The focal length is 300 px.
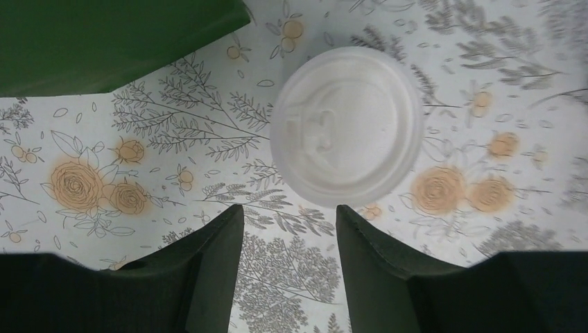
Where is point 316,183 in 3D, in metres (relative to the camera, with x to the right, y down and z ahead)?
(0.014, 0.009, 0.196)

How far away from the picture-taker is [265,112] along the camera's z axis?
21.3cm

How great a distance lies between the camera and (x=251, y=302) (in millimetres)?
261

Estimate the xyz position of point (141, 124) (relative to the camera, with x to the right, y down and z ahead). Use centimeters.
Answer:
(-11.3, -3.3, 21.7)

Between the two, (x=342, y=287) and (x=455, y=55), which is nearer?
(x=455, y=55)

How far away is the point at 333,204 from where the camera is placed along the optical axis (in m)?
0.200

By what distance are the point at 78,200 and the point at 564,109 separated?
0.369 metres

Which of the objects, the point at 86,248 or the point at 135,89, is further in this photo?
the point at 86,248

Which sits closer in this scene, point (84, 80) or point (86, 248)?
point (84, 80)

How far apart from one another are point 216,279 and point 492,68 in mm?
216

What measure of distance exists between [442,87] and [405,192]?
0.261 ft

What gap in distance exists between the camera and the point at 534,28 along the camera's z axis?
0.192 m

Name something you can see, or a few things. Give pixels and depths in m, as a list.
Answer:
- loose white round lid (347, 125): 0.184 m
- green paper bag (104, 41): 0.124 m

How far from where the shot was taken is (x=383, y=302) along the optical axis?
0.071 meters

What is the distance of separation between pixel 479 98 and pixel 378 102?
8.2 cm

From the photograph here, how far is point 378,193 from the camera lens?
19.5cm

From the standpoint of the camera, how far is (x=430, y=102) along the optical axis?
8.15 inches

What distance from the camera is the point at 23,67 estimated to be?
114 millimetres
